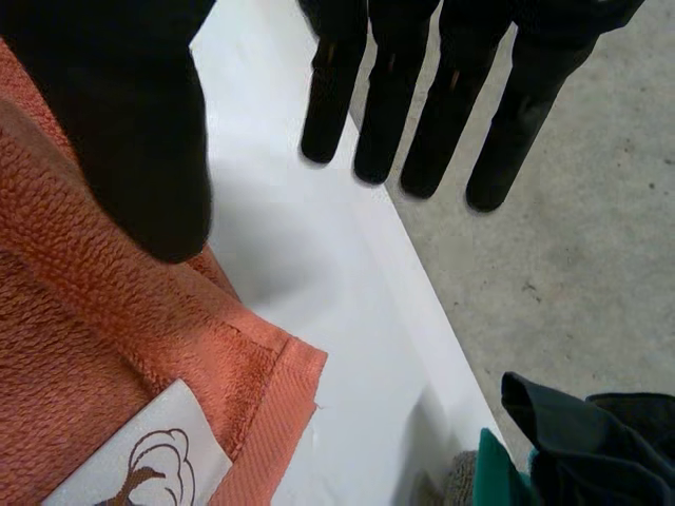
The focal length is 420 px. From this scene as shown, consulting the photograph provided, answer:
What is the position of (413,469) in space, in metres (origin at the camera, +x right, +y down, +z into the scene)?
(0.053, 0.145, 0.272)

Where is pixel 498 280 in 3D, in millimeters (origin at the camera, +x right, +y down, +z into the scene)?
(203, 39, 511)

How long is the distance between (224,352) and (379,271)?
0.760 ft

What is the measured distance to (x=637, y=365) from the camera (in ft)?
1.515

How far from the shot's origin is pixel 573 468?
6.92 inches

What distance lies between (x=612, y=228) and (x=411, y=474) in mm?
363

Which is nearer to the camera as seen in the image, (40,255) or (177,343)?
(40,255)

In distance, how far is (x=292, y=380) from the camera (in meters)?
0.195

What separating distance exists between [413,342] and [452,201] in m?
0.216

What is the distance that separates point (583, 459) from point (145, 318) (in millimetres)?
185

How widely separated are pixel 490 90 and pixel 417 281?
0.802ft

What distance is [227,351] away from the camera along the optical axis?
0.170 meters

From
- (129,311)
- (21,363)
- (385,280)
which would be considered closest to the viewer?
(21,363)

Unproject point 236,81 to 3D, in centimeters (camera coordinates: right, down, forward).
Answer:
(-6.9, -11.9, 29.3)

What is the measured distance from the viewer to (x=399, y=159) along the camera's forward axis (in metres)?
0.543

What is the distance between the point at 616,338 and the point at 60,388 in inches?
21.04

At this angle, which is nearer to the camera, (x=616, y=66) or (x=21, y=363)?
(x=21, y=363)

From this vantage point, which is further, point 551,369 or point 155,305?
point 551,369

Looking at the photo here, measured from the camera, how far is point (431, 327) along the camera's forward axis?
1.494 ft

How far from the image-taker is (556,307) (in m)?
0.489

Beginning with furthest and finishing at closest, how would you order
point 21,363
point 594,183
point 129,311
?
point 594,183
point 129,311
point 21,363

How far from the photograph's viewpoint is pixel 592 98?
0.451m

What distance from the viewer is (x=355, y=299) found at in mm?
310
